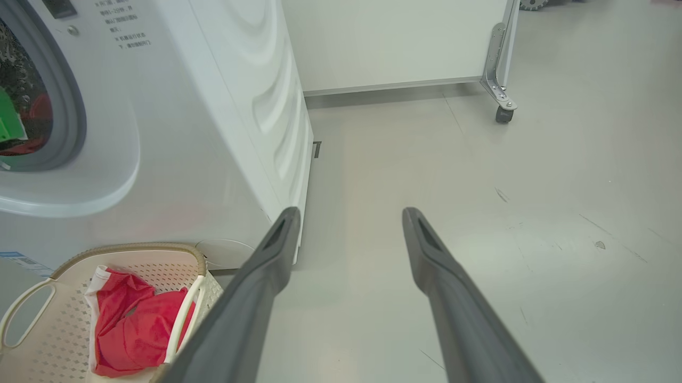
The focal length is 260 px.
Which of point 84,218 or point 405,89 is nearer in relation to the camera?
point 84,218

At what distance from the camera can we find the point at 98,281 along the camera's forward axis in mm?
458

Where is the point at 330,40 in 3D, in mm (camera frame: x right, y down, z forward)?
(-17, -509, 780)

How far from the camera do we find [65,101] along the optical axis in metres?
0.273

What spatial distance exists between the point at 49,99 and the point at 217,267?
34.8 cm

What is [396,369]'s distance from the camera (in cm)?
40.6

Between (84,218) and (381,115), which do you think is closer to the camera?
(84,218)

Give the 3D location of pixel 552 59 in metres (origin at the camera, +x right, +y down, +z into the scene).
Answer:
(0.908, -0.625, 1.039)

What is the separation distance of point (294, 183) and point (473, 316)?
20.37 inches

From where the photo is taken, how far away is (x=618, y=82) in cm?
86.3

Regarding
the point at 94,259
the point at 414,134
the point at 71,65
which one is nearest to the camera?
the point at 71,65

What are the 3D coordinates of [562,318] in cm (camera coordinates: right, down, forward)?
(38.2, 18.5, 41.8)

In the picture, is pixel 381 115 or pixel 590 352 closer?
pixel 590 352

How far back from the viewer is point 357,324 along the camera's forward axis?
46.2 centimetres

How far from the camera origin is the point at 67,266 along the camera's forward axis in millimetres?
438

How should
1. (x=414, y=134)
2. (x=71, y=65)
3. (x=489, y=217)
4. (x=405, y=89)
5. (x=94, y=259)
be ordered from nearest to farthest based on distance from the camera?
(x=71, y=65)
(x=94, y=259)
(x=489, y=217)
(x=414, y=134)
(x=405, y=89)

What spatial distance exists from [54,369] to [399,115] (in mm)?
1018

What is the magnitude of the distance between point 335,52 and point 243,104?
23.25 inches

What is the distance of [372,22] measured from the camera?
0.744 meters

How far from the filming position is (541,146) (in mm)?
701

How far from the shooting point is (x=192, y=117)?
0.892ft

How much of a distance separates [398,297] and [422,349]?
0.311ft

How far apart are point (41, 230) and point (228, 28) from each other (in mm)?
455
